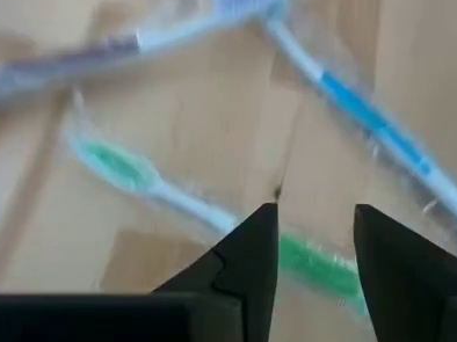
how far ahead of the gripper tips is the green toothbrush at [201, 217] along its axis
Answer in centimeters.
Looks like 3.1 centimeters.
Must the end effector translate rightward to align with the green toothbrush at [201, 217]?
No.
